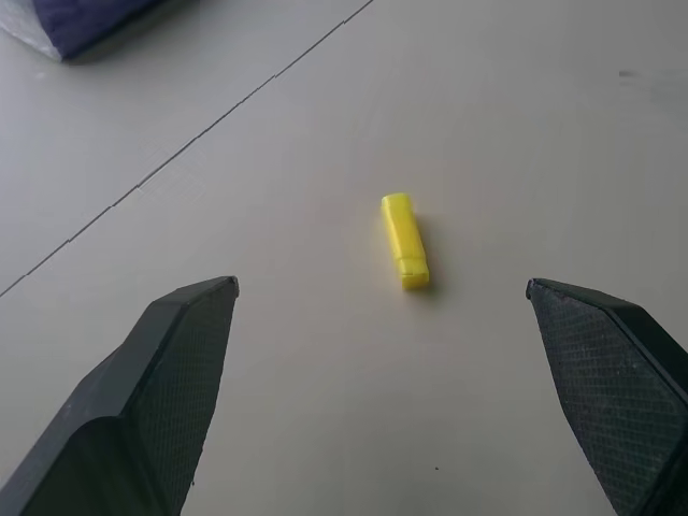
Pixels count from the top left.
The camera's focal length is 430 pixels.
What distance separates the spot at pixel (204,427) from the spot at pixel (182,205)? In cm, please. 12.9 centimetres.
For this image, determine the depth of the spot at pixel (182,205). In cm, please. 18.7 centimetres.
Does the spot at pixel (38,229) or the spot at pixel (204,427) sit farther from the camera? The spot at pixel (38,229).
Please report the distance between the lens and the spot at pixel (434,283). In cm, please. 16.5 centimetres.
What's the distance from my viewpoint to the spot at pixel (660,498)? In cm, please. 5.9 centimetres.
